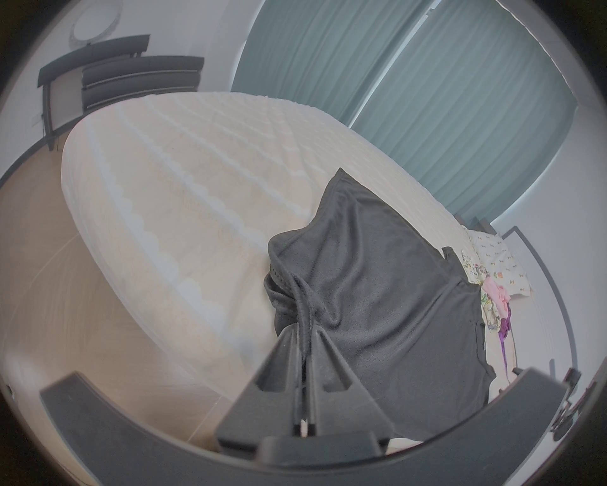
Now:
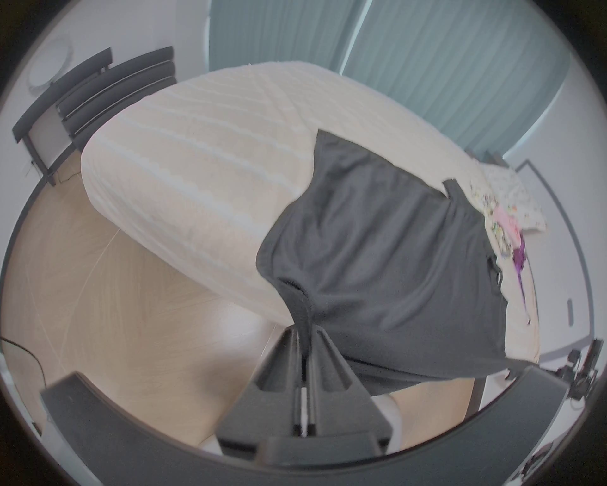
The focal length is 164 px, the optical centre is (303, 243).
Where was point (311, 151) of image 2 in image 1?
[305, 204]
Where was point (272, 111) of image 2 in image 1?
[273, 147]
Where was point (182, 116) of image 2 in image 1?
[174, 126]
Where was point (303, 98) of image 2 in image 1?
[310, 142]
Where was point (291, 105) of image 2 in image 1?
[296, 146]
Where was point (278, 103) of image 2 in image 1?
[282, 140]
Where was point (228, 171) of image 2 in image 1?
[190, 211]
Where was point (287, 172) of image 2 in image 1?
[268, 229]
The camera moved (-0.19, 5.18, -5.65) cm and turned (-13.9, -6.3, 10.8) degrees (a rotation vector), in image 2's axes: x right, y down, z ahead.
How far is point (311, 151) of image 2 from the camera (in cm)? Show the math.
Same point in image 1: (305, 204)
Lens distortion: too large to triangulate
Depth by eye ≈ 26.5 cm
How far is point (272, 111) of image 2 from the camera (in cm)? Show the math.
Same point in image 1: (273, 147)
Lens distortion: too large to triangulate
Depth by eye ≈ 30.7 cm
